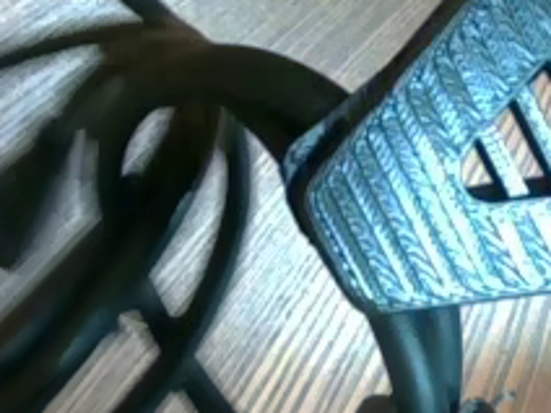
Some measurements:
| deeper object, the surface at <258, 409> vs the surface at <14, 206> | The surface at <258, 409>. |
| point-to-point distance the surface at <539, 359>–the surface at <14, 206> | 27cm. |
| depth to the surface at <539, 359> | 40cm. |
| the surface at <224, 32> distance from viewpoint | 29cm. |
| depth of the surface at <224, 240> | 27cm. |
| 3D distance between the surface at <224, 32> and the surface at <224, 240> | 7cm. |
| 3D dist the surface at <250, 216> to the surface at <258, 409> | 6cm. |
| lens-to-surface at <250, 216> distance | 28cm. |
